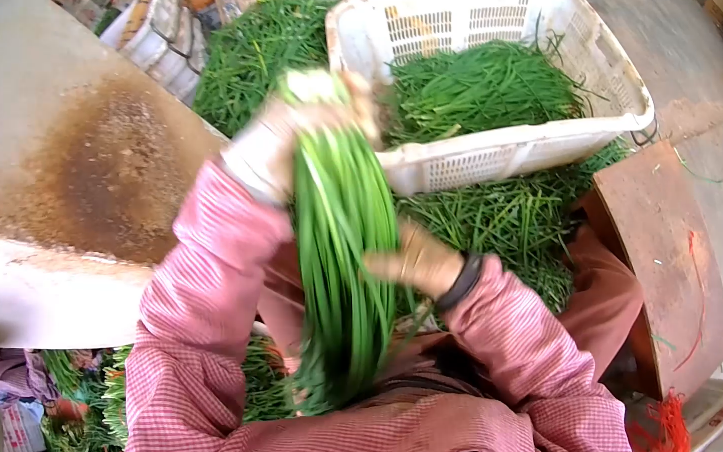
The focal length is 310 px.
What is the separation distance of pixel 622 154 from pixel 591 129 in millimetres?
528

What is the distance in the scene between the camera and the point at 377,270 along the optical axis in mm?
249

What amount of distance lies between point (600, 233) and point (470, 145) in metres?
0.40

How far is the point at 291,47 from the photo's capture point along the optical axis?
0.66 meters

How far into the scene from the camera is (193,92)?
70.5 centimetres

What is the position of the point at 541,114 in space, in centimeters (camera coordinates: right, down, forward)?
(48.6, -31.5, 69.9)

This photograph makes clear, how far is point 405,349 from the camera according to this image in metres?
0.40

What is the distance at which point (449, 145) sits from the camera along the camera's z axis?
47.9 centimetres

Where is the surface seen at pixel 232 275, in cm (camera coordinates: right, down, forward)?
(-10.6, 3.9, 23.3)

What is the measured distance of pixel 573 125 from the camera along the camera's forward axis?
1.414ft

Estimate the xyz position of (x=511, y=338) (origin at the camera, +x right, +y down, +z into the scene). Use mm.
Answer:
(141, 105, 252)

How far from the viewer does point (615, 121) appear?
0.41 m

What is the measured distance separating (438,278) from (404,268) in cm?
3.4

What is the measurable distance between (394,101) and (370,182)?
0.76 metres

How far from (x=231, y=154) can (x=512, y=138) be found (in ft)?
1.46

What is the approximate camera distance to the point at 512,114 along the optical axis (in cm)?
70.6

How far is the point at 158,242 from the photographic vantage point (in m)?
0.34

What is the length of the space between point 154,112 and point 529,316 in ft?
2.07
